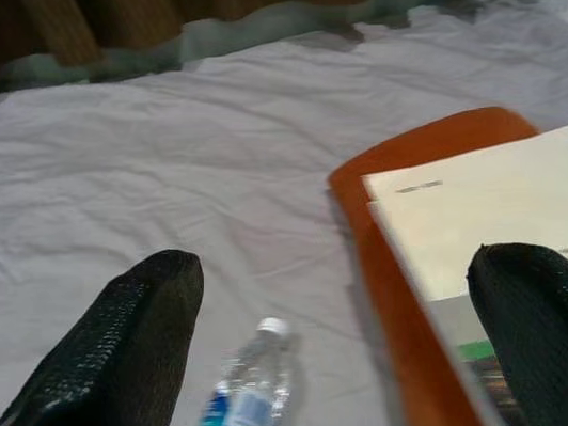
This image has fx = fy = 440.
From the lens, the point at (518, 3) is about 90.7 centimetres away.
The estimated distance from the point at (26, 327) to the point at (518, 3) is 105.7 centimetres.
Measured in 3D, the distance from the point at (298, 96) to the point at (54, 53) is 46.4 centimetres.
